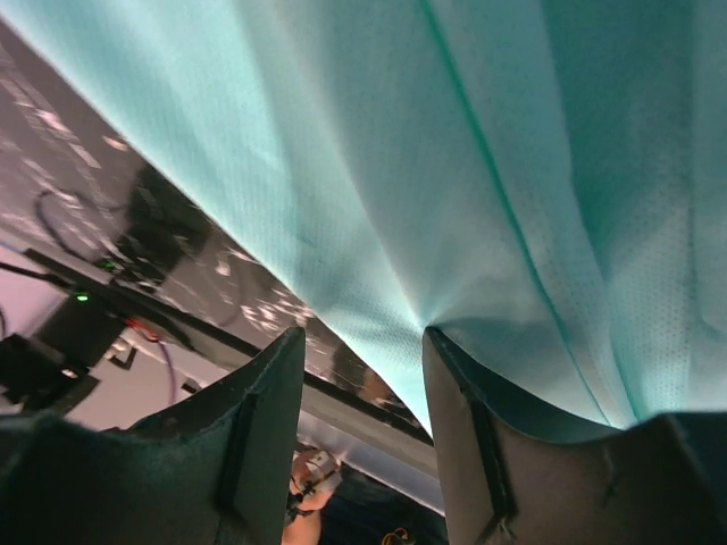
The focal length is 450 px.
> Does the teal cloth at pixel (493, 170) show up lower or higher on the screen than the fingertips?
higher
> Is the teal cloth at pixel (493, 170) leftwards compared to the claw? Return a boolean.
false
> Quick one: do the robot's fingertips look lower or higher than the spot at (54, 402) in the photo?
higher
